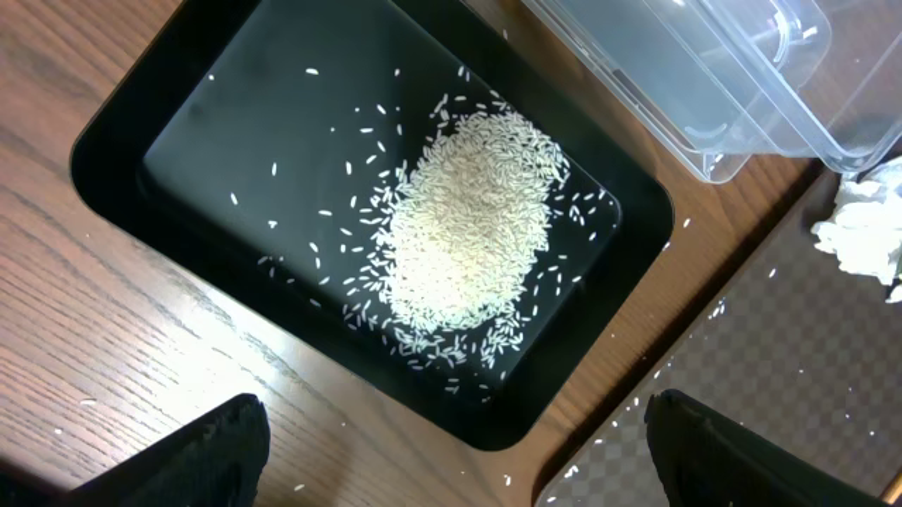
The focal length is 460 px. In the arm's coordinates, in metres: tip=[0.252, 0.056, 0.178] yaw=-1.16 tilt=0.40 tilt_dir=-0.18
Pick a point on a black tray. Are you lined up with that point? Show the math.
Black tray: pixel (217, 110)
Where the gripper would land: (381, 273)
Error right in the image ≈ -0.087 m
Error up in the image ≈ 0.091 m
Image right, in the arm's axes = (cos(yaw), sin(yaw)) = (cos(-1.16), sin(-1.16)) = (0.399, -0.917)
Image up, in the arm's axes = (-sin(yaw), cos(yaw)) = (0.917, 0.399)
Move = error right × image right + error up × image up = -0.087 × (0.399, -0.917) + 0.091 × (0.917, 0.399) = (0.049, 0.116) m
Goal = tip + move = (0.252, 0.056) + (0.049, 0.116) = (0.301, 0.172) m
Length of the move = √(0.049² + 0.116²) = 0.126 m
Lined up (within 0.02 m)? 0.126 ≥ 0.02, so no
